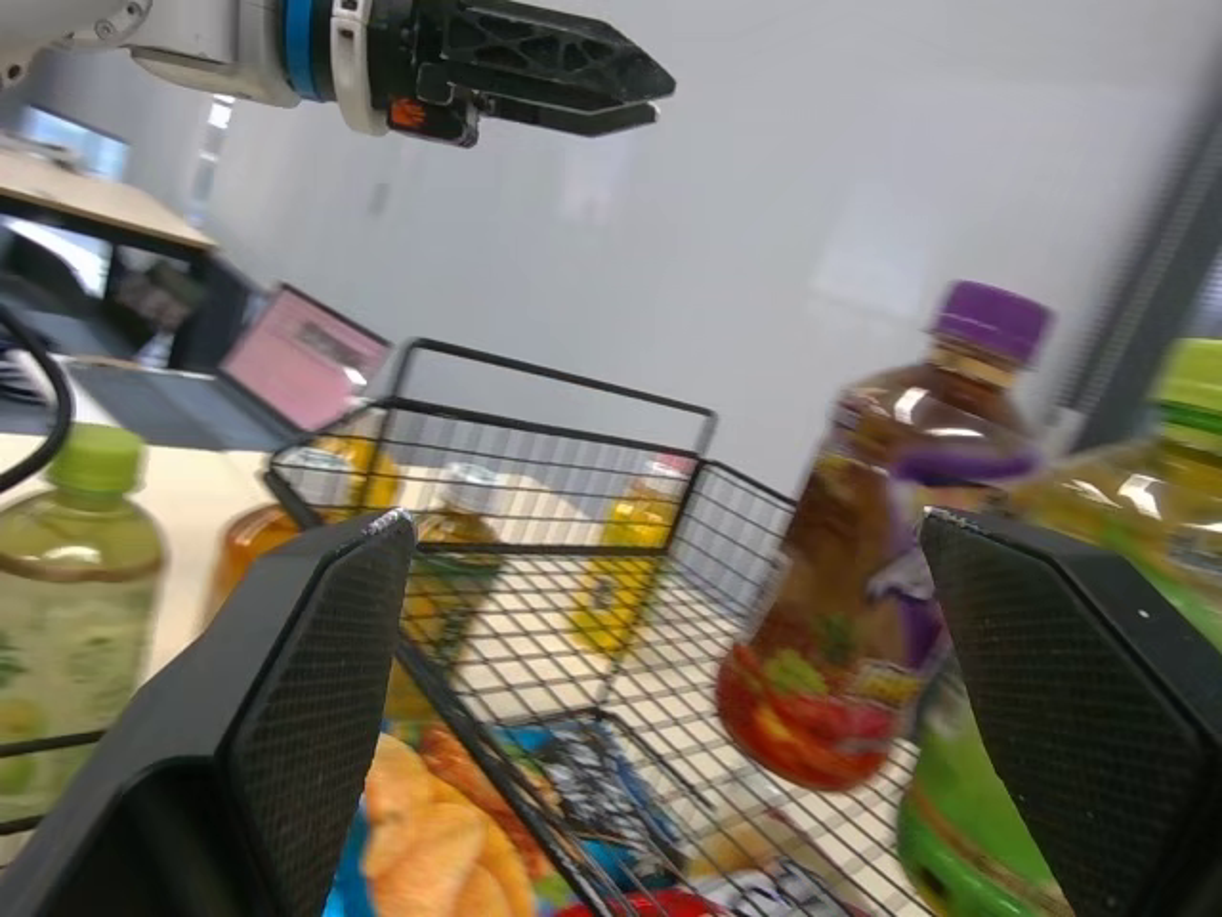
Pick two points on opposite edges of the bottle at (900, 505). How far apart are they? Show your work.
Physical size ≈ 14.8 cm
Opposite edges: (771, 768), (1006, 292)
Apparent size = √((1006 - 771)² + (768 - 292)²) = 531 px
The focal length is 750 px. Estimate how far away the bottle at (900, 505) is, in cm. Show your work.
Distance = focal length · physical size / apparent size = 750 · 14.8 / 531 = 20.9 cm
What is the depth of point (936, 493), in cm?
19.6
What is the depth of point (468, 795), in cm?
26.9
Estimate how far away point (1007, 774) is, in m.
0.083
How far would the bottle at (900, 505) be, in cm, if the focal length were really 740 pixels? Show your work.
Distance = focal length · physical size / apparent size = 740 · 14.8 / 531 = 20.6 cm
